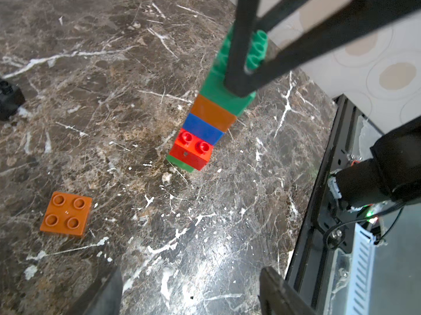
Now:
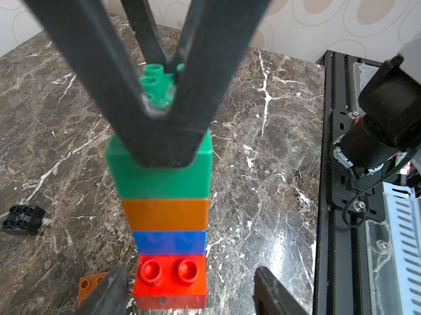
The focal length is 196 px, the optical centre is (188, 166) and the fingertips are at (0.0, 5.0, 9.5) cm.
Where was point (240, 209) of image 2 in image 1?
[238, 194]
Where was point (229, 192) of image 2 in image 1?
[233, 175]
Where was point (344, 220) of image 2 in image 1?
[323, 240]
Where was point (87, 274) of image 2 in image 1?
[61, 191]
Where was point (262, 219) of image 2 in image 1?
[255, 212]
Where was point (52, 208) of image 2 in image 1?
[36, 102]
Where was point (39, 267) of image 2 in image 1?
out of view
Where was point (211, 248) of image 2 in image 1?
[202, 219]
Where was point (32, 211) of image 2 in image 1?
[11, 91]
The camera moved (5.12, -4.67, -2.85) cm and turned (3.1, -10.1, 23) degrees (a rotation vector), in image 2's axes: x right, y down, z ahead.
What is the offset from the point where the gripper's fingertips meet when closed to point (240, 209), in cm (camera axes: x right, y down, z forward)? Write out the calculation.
Match in image 1: (238, 194)
Lens distortion: small
Without the rotation = (238, 194) rotated by (-3.1, 10.1, -23) degrees = (286, 176)
Shift in x = 286 - 240 = 46 px
Pixels from centre = 286 - 188 = 98 px
Depth = (focal length * move right - pixels from centre * move ahead) / shift = (196 * 5.12 - 98 * (-2.85)) / 46 = (1003.52 - (-279.3)) / 46 = 1282.82 / 46 = 27.9 cm
Right of the camera ~ 7.4 cm
Down from the camera ~ 5.7 cm
Offset = (right, down, depth) - fingertips = (7.4, 5.7, 27.9) - (0.0, 5.0, 9.5) = (7.4, 0.7, 18.4) cm
Between the fingers? no
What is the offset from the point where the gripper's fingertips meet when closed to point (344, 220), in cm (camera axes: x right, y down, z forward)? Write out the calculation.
Match in image 1: (323, 240)
Lens distortion: small
Without the rotation = (323, 240) rotated by (-3.1, 10.1, -23) degrees = (410, 188)
Shift in x = 410 - 344 = 66 px
Pixels from centre = 410 - 188 = 222 px
Depth = (focal length * move right - pixels from centre * move ahead) / shift = (196 * 5.12 - 222 * (-2.85)) / 66 = (1003.52 - (-632.7)) / 66 = 1636.22 / 66 = 24.8 cm
Right of the camera ~ 19.7 cm
Down from the camera ~ 6.3 cm
Offset = (right, down, depth) - fingertips = (19.7, 6.3, 24.8) - (0.0, 5.0, 9.5) = (19.7, 1.3, 15.3) cm
Between the fingers? no
